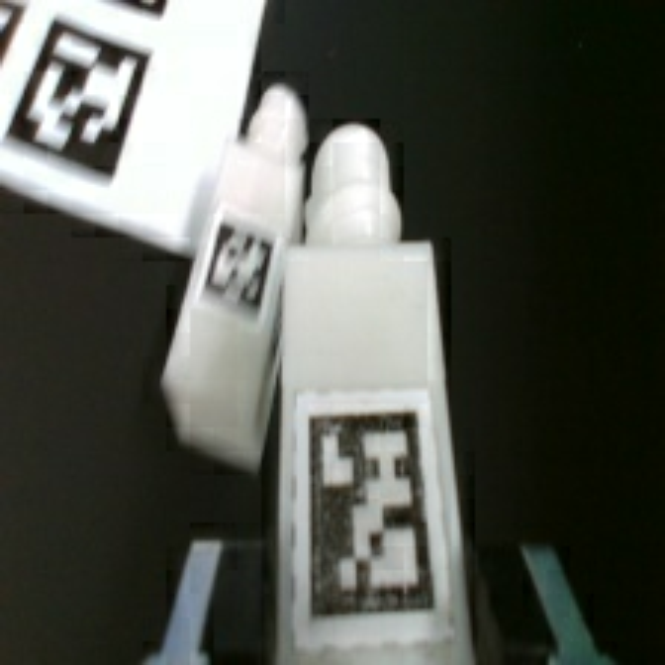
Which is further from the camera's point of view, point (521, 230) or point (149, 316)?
point (521, 230)

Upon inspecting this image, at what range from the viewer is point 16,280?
18.0 cm

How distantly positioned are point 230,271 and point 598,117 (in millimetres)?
196

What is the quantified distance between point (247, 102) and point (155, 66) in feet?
0.138

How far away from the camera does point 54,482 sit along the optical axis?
16.2cm

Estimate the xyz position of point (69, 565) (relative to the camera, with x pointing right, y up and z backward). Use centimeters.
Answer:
(-8.8, -4.4, -15.6)

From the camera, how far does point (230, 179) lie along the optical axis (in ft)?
0.567

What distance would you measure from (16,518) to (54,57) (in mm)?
116

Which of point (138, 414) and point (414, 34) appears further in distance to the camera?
point (414, 34)

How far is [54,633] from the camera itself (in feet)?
0.492

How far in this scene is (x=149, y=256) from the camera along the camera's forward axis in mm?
189

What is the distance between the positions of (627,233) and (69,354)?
0.802 feet

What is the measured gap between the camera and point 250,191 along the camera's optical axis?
0.565ft

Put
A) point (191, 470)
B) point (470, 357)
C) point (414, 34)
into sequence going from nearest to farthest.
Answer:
point (191, 470), point (470, 357), point (414, 34)

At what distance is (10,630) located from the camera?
0.148 meters

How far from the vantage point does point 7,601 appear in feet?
0.493

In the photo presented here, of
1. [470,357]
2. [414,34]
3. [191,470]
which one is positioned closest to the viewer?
[191,470]

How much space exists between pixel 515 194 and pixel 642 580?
0.344ft

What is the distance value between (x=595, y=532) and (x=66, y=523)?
0.192 m

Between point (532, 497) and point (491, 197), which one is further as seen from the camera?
point (491, 197)

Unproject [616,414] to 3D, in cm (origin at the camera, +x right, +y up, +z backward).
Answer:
(11.6, -2.0, -19.6)

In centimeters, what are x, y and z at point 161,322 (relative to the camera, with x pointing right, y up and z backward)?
(-6.8, 0.1, -18.2)

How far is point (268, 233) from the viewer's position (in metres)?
0.168
